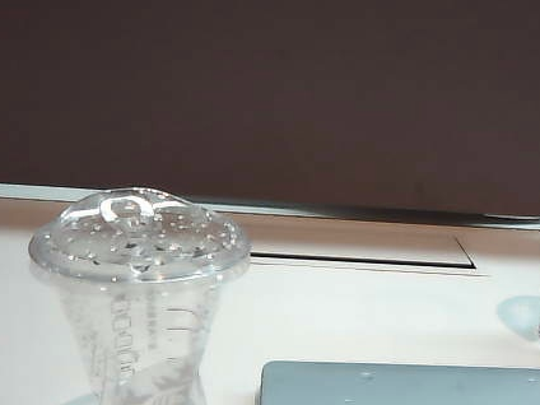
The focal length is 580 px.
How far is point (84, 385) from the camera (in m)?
0.397
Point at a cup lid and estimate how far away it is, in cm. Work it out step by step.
Position in the image: (120, 233)
Endpoints: (35, 234), (245, 234)
Size in the image = 245 - 35 = 210 px
Actual size: about 9.0 cm
Distance from the camera = focal length * actual size / size in the image = 580 * 9.0 / 210 = 24.9 cm
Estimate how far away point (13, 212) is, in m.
0.680
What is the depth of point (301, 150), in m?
0.704
